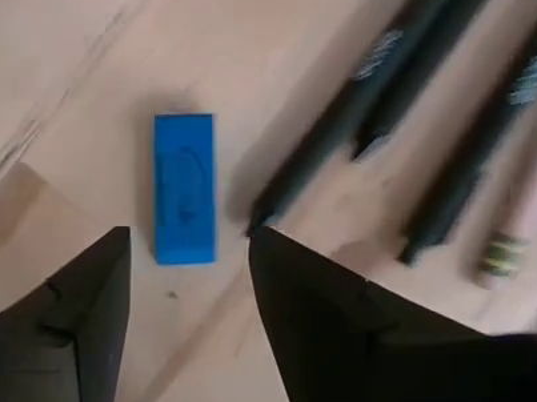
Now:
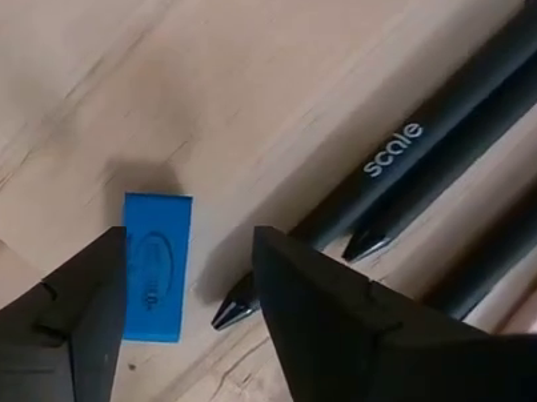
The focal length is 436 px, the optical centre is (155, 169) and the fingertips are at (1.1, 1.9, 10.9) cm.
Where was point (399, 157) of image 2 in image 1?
[384, 61]
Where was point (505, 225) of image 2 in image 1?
[483, 116]
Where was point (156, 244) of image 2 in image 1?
[187, 158]
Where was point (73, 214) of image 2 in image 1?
[109, 144]
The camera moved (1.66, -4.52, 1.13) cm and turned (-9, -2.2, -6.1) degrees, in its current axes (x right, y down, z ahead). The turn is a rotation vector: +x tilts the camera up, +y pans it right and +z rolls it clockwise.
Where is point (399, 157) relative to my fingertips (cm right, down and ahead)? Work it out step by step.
Match in image 1: (384, 61)
Lens distortion: small
Without the rotation = (384, 61) rotated by (9, 2.2, 6.1) degrees = (433, 10)
Shift in y = 10 − 157 = -147 px
Pixels from centre = 10 − 169 = -159 px
Depth = (focal length × move down − pixels from centre × move ahead) / shift = (436 × (-4.52) − (-159) × 1.13) / (-147) = (-1970.72 − (-179.67)) / (-147) = -1791.05 / (-147) = 12.2 cm
Right of the camera = (x − centre x) × depth / focal length = (399 − 155) × 12.2 / 436 = 6.8 cm
Down from the camera = (y − centre y) × depth / focal length = (157 − 169) × 12.2 / 436 = -0.3 cm
From the fingertips = (right, down, depth) − fingertips = (6.8, -0.3, 12.2) − (1.1, 1.9, 10.9) = (5.7, -2.2, 1.3) cm
Would the fingertips close on that exact spot? no
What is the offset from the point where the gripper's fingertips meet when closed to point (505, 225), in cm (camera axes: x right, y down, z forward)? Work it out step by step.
Match in image 1: (483, 116)
Lens distortion: small
Without the rotation = (483, 116) rotated by (9, 2.2, 6.1) degrees = (527, 81)
Shift in y = 81 − 225 = -144 px
Pixels from centre = 81 − 169 = -88 px
Depth = (focal length × move down − pixels from centre × move ahead) / shift = (436 × (-4.52) − (-88) × 1.13) / (-144) = (-1970.72 − (-99.44)) / (-144) = -1871.28 / (-144) = 13.0 cm
Right of the camera ≈ 10.6 cm
Down from the camera ≈ 1.7 cm
From the fingertips = (right, down, depth) − fingertips = (10.6, 1.7, 13.0) − (1.1, 1.9, 10.9) = (9.5, -0.2, 2.1) cm
Would the fingertips close on that exact spot? no
